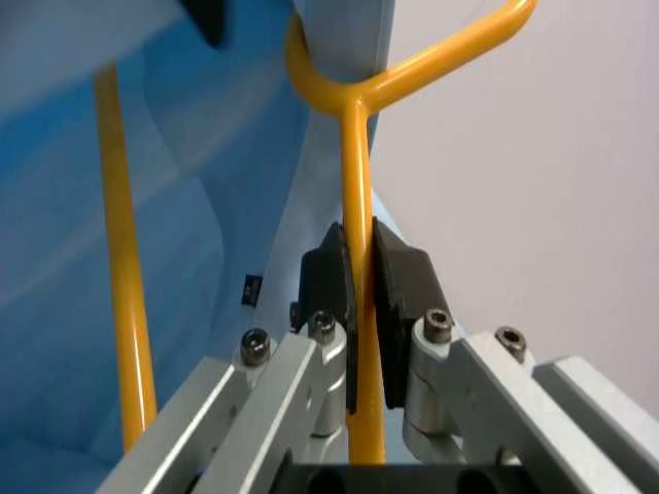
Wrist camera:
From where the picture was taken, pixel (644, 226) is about 47.9 cm away.
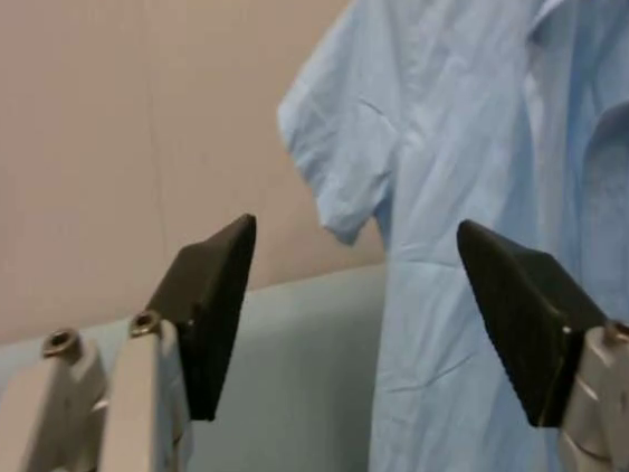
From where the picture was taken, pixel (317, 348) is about 71.2 cm away.
